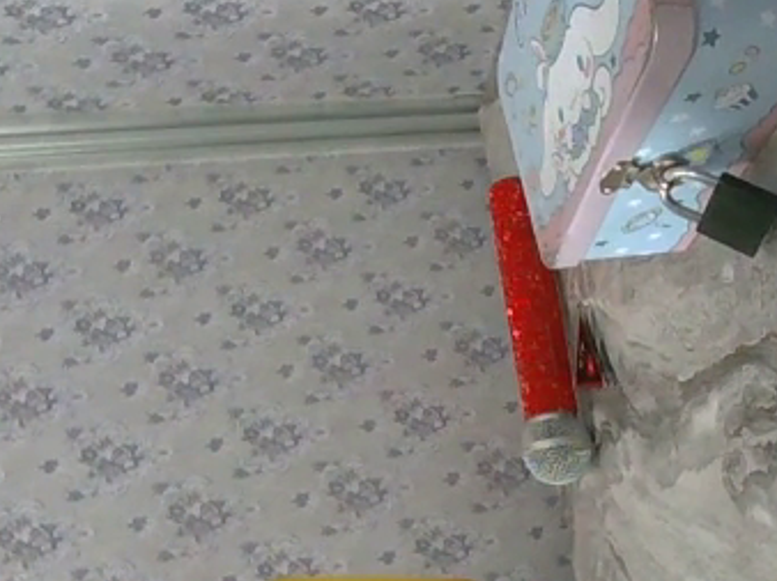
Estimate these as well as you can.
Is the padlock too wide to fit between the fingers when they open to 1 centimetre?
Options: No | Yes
Yes
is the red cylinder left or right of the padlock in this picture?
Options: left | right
left
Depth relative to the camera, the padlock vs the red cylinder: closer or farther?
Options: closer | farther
closer
